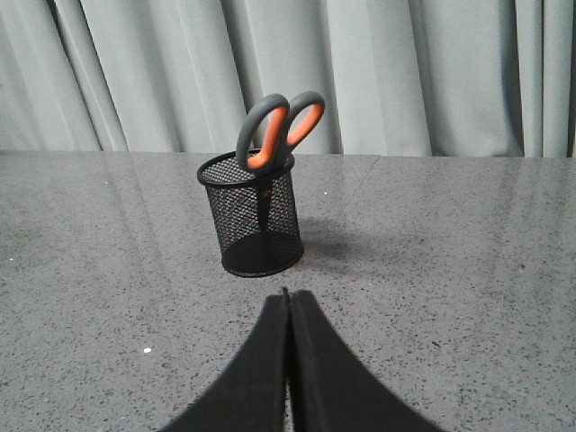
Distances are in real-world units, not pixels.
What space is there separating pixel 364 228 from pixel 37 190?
0.550m

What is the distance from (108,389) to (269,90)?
489 mm

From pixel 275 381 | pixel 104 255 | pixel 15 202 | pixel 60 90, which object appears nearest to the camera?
pixel 275 381

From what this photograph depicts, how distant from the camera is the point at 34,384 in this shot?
1.057 feet

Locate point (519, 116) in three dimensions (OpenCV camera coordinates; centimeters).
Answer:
(30.3, -11.9, 58.9)

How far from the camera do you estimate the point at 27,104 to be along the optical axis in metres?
0.922

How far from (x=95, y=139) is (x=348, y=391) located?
3.021 feet

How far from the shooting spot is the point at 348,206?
20.11 inches

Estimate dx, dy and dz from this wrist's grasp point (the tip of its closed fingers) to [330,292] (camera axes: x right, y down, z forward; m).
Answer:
(0.032, 0.041, 0.254)

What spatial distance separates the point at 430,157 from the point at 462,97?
93mm

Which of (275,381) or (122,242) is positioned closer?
(275,381)

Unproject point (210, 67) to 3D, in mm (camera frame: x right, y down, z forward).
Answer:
(-128, -219, 695)

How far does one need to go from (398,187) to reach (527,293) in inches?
8.80

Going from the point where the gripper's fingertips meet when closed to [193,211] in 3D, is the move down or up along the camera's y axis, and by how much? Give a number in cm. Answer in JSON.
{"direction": "up", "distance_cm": 2.6}

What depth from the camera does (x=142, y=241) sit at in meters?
0.501

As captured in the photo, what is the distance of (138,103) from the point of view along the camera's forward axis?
79.6 centimetres

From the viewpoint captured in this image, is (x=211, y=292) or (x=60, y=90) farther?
(x=60, y=90)

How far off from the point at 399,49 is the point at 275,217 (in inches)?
12.68

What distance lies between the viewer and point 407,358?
29.6 cm

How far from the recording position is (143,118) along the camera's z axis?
81.0cm

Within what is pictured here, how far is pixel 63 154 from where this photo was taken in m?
0.900

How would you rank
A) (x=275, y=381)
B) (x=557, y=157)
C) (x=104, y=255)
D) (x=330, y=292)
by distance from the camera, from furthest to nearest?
1. (x=557, y=157)
2. (x=104, y=255)
3. (x=330, y=292)
4. (x=275, y=381)

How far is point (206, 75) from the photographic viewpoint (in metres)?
0.703

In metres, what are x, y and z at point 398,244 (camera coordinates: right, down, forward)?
(0.103, 0.036, 0.423)

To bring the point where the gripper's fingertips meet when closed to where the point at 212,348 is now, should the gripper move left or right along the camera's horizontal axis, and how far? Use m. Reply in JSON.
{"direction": "left", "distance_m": 0.059}

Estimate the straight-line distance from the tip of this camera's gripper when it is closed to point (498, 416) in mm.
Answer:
196

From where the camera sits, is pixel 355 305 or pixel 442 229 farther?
pixel 442 229
